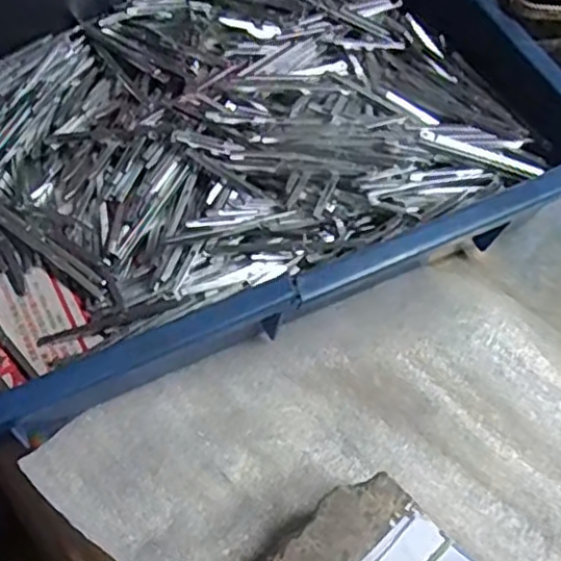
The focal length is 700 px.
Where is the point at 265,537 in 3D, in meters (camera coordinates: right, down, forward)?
(-0.008, 0.133, 0.357)

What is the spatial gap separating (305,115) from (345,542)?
24.7cm

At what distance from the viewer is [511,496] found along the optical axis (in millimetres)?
381

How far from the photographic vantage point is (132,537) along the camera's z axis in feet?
1.130

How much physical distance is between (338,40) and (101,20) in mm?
157

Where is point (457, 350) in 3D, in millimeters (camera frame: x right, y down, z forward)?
(96, 39, 400)

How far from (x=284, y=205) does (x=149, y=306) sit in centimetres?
9.8

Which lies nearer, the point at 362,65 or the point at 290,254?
the point at 290,254

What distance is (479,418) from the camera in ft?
1.290

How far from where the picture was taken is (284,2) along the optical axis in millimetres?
485

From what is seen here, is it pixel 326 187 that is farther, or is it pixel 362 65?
pixel 362 65

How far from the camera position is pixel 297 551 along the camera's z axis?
1.050 feet

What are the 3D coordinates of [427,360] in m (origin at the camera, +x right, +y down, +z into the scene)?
(0.080, 0.045, 0.399)

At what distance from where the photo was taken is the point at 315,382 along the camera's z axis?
397mm

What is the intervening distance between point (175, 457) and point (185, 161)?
175mm

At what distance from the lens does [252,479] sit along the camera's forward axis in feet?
1.213

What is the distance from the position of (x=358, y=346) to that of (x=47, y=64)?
272 mm

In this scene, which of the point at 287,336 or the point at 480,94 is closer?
the point at 287,336

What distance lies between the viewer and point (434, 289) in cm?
42.2

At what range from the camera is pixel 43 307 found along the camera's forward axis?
396 millimetres

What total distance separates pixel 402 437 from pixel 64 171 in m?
0.257
